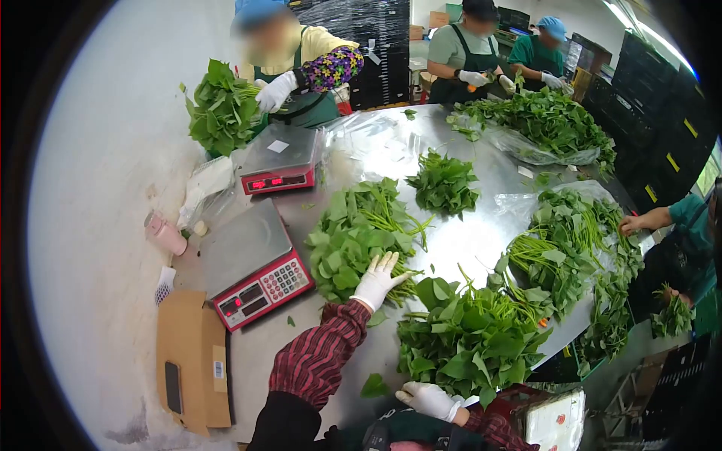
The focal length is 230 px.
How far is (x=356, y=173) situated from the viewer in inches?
33.52

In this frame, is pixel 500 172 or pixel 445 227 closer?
pixel 445 227

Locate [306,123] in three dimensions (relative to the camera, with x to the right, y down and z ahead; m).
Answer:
(-0.368, -0.556, 0.986)

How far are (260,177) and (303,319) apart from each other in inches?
21.08

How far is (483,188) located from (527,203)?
0.615 feet

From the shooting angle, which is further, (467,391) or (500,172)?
(500,172)

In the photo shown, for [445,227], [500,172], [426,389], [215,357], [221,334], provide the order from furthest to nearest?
[500,172] → [445,227] → [221,334] → [215,357] → [426,389]

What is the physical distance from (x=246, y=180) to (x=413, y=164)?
659mm

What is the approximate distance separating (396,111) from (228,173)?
2.993 ft

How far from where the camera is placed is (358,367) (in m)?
0.634

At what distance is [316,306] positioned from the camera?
59.5 cm

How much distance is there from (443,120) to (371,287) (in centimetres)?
94.8

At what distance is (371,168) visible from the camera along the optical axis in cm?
86.6

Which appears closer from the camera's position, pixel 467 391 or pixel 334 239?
pixel 467 391

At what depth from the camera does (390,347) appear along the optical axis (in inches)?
21.44

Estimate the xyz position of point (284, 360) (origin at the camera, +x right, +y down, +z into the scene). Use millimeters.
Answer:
(-154, 195, 306)

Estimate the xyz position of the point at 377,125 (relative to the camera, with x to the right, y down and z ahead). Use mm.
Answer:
(-18, -539, 1023)

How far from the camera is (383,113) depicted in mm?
1091

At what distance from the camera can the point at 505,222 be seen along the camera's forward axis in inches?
28.49

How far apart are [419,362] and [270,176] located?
2.479ft

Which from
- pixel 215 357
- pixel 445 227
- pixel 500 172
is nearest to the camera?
pixel 215 357

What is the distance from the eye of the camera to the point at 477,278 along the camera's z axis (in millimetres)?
630

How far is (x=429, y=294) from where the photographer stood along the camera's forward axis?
19.91 inches
